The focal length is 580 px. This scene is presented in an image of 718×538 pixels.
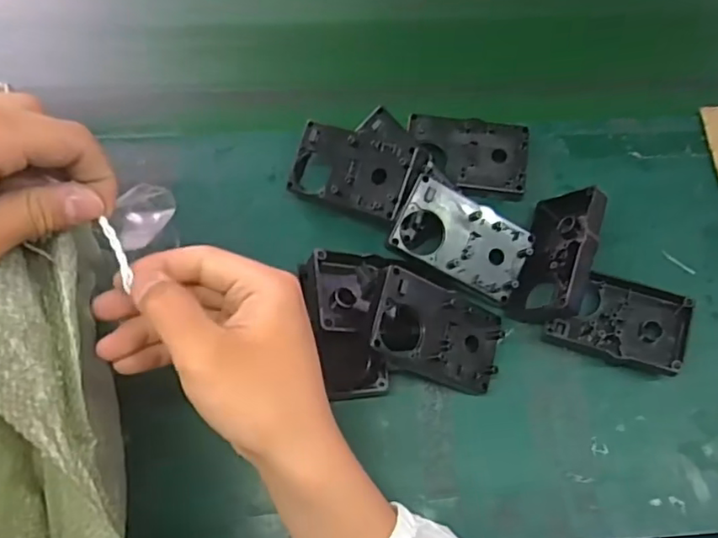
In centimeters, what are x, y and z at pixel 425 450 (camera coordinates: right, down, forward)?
(4.8, 13.1, 40.9)

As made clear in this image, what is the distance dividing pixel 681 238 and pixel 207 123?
1.375 feet

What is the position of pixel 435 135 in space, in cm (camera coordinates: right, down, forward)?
(6.4, -10.8, 48.2)

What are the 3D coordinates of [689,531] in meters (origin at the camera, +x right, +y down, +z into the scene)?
(0.228, 0.181, 0.364)

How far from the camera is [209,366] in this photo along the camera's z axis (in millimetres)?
276

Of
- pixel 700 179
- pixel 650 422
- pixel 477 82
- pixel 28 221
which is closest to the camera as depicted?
pixel 28 221

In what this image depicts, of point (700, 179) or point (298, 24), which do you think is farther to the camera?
point (298, 24)

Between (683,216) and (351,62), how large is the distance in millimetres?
325

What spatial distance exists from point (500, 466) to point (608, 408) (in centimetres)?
9.1

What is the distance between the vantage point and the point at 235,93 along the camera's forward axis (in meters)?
0.559

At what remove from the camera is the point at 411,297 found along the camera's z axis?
0.386 meters

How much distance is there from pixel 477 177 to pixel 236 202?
0.195m

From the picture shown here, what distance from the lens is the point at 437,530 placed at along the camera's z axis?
339 mm

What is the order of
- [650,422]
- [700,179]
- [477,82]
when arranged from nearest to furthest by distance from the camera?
[650,422] → [700,179] → [477,82]

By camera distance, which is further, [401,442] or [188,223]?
[188,223]

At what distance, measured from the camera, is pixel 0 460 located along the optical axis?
28.6 centimetres

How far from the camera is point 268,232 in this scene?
47.7 centimetres

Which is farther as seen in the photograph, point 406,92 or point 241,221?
point 406,92

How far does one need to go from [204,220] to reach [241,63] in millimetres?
175

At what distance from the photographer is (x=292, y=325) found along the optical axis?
299 mm

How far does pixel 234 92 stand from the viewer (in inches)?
22.04

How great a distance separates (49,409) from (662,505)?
1.226ft

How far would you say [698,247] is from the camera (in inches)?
17.58
